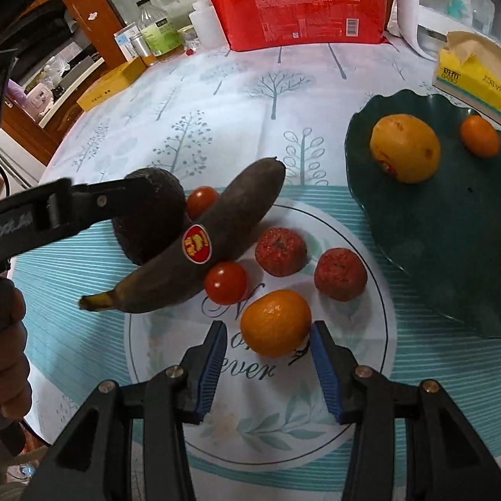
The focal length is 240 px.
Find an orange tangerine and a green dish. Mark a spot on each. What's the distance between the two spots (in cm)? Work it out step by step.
Orange tangerine: at (276, 323), depth ~ 11.3 cm
Green dish: at (441, 251), depth ~ 13.3 cm
Offset in the image plane ~ 12.4 cm
Depth offset = 13.3 - 11.3 = 2.0 cm
Straight-line distance = sqrt(offset in the image plane**2 + depth offset**2) = sqrt(12.4**2 + 2.0**2) = 12.6 cm
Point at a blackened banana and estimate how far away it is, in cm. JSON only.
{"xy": [198, 239], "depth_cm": 13.8}
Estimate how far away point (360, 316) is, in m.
0.138
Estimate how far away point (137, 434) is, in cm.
13.6
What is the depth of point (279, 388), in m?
0.134
